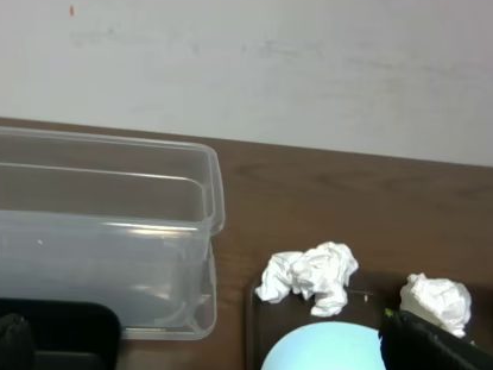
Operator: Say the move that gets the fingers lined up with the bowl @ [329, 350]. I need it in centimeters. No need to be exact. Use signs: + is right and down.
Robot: +8, +13
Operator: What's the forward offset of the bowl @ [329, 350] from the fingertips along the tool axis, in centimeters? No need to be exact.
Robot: 11
